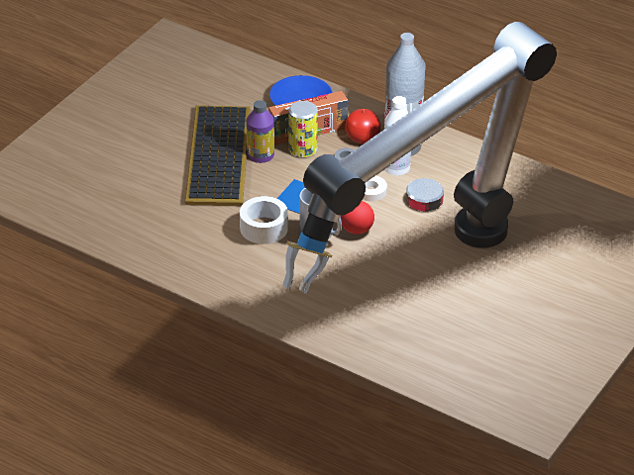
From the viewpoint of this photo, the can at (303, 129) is 4.8 m away.
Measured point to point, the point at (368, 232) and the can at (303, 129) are 0.3 m apart.
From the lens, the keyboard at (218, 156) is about 4.9 m away.
